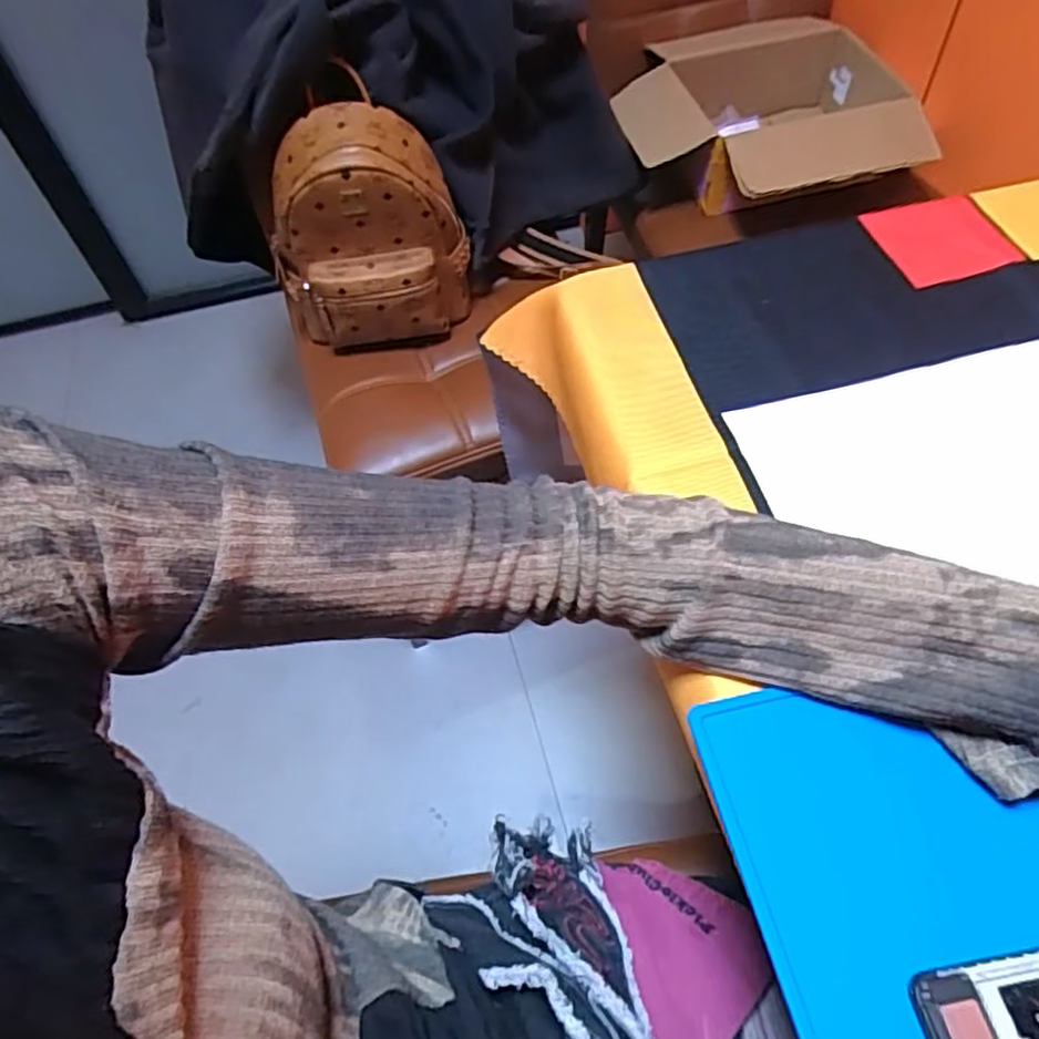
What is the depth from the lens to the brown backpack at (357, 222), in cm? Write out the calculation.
Edges: (336, 58), (430, 338)
True size across the line of sight ≈ 35.2 cm
Size in pixels = sqrt((430 - 336)^2 + (338 - 58)^2) = 295 px
Focal length ≈ 730 px
Depth = focal length * true size / size in pixels = 730 * 35.2 / 295 = 87.1 cm
